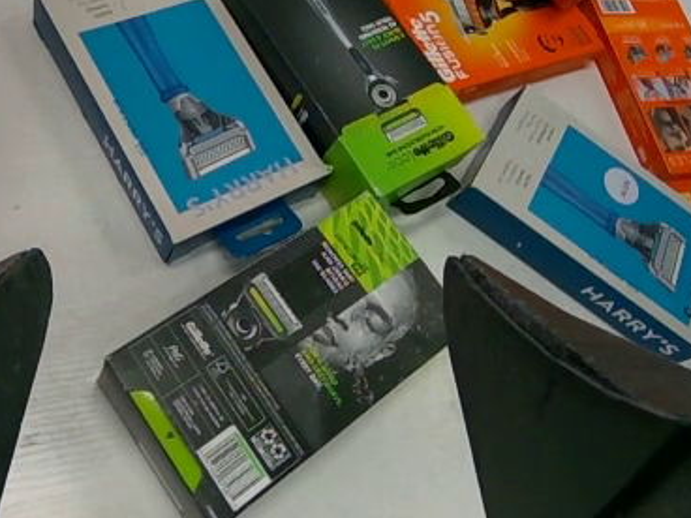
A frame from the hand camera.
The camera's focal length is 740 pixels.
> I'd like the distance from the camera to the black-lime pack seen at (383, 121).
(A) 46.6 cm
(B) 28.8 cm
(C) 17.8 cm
(A) 46.6 cm
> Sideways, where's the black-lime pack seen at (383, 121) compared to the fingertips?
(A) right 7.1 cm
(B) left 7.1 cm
(A) right 7.1 cm
